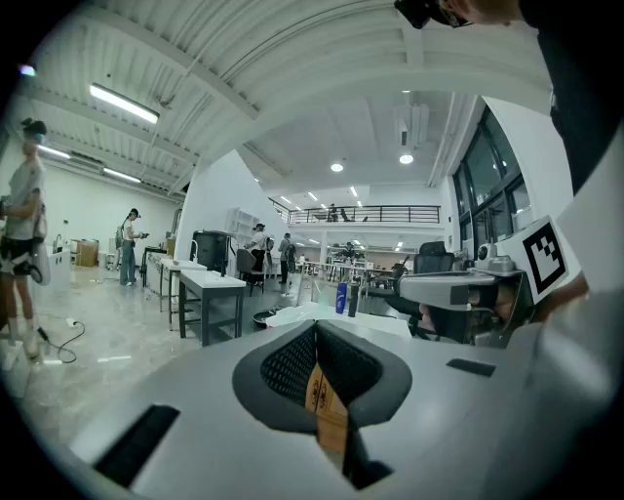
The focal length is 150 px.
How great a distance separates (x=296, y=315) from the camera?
67.3 cm

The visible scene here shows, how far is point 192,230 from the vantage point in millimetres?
2140

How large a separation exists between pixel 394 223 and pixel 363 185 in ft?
7.47

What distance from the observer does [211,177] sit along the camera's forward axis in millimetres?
2598

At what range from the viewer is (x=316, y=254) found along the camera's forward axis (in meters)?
7.30

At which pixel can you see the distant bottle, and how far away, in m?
(340, 297), 0.777 m

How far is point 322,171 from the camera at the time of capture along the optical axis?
6.78 m

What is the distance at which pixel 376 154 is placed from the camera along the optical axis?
507.9 cm

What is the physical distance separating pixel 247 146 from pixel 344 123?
4.11 m

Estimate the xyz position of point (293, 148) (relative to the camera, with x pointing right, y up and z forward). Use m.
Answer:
(-0.774, 4.223, 5.470)

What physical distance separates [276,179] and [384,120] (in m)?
6.12

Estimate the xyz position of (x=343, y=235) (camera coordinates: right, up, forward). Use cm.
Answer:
(142.9, 62.0, 662.2)

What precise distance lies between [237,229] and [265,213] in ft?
4.24

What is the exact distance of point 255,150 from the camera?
560.1 centimetres

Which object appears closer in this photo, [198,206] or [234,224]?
[198,206]

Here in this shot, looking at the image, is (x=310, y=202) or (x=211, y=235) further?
(x=310, y=202)

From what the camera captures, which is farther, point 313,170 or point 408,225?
point 313,170

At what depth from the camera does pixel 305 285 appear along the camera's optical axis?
3989 mm
